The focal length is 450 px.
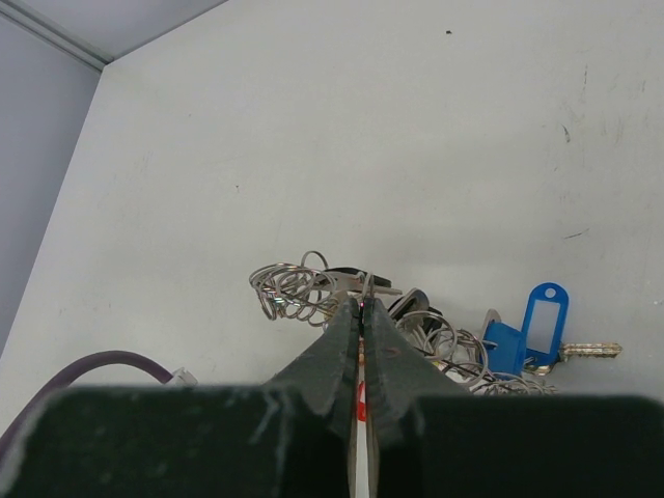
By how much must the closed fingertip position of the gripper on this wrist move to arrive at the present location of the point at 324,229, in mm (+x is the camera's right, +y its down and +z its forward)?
(-16, -35, 229)

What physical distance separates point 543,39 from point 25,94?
83.6 cm

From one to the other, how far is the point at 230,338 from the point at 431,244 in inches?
8.13

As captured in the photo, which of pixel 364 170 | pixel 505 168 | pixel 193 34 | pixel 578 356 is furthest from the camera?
pixel 193 34

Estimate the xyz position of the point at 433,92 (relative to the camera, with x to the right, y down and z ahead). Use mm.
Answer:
(81, -124, 350)

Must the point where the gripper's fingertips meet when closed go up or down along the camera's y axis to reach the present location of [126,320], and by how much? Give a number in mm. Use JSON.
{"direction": "down", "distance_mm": 63}

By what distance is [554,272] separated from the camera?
25.1 cm

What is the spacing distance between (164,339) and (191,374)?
6.3 cm

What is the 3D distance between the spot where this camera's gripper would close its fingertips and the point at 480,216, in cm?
17.3

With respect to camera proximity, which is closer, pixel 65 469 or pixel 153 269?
pixel 65 469

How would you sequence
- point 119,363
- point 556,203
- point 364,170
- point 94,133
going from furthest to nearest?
point 94,133, point 119,363, point 364,170, point 556,203

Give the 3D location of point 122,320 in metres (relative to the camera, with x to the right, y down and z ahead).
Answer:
(-0.241, 0.083, 0.536)

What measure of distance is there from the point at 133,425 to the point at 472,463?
2.4cm

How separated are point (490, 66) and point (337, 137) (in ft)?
0.462

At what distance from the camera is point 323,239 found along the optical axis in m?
0.375

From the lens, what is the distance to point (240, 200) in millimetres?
463

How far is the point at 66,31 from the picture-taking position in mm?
803

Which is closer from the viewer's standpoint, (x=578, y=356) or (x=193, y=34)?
(x=578, y=356)

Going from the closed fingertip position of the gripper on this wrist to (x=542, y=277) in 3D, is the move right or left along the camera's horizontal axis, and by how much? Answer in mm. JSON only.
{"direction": "right", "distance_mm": 114}

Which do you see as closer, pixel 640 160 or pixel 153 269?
pixel 640 160

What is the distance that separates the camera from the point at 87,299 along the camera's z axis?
605 mm

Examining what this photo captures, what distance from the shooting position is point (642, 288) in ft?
0.724

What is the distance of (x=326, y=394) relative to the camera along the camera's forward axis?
0.071 metres

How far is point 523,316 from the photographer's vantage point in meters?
0.254

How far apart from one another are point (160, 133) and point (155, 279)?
8.62 inches

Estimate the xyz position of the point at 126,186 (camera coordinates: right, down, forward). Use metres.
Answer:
(-0.281, -0.086, 0.638)

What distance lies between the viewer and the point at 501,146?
0.298m
